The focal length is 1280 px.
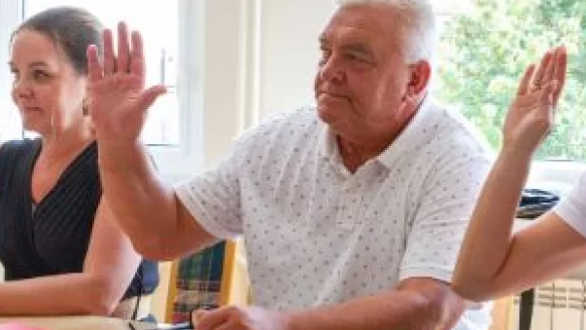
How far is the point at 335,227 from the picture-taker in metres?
2.40

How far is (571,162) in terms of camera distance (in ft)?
11.7

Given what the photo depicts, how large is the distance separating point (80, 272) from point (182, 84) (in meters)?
1.54

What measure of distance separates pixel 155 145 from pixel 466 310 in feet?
6.93

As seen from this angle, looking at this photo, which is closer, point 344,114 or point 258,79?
point 344,114

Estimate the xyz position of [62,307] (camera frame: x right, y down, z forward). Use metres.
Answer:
(-0.42, 0.26, 2.37)

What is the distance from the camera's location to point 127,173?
2.45 meters

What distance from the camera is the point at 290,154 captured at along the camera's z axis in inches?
99.0

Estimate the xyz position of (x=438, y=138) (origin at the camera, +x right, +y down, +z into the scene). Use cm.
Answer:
(27, -5, 237)

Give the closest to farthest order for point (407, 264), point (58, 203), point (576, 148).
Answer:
point (407, 264) → point (58, 203) → point (576, 148)

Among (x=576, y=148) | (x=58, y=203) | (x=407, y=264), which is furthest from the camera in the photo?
(x=576, y=148)

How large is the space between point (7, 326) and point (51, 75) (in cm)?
84

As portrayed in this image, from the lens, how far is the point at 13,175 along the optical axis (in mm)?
2942

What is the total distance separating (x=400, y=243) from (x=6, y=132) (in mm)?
2579

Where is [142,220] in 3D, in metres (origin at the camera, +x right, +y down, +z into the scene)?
(-0.29, 0.11, 2.50)

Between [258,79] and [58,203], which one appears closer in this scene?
[58,203]

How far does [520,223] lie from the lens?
299 cm

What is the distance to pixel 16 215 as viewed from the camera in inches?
112

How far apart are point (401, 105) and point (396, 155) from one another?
0.37 feet

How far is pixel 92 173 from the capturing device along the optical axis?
2.78 m

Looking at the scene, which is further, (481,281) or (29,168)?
(29,168)

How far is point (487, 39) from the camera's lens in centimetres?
364

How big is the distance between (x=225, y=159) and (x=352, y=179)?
0.30 meters
